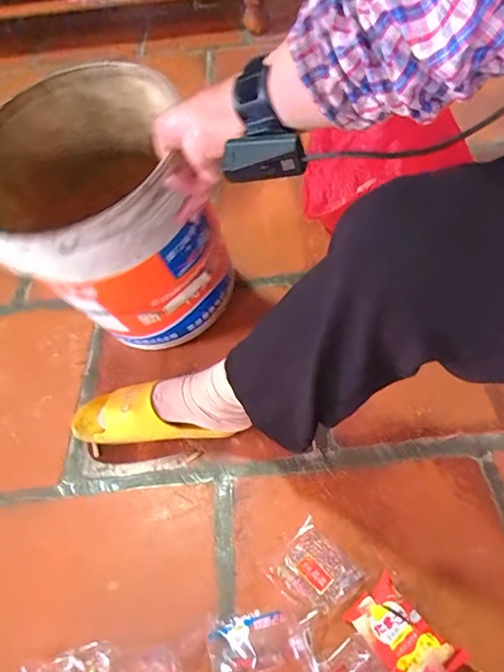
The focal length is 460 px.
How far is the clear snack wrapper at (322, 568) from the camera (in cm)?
53.0
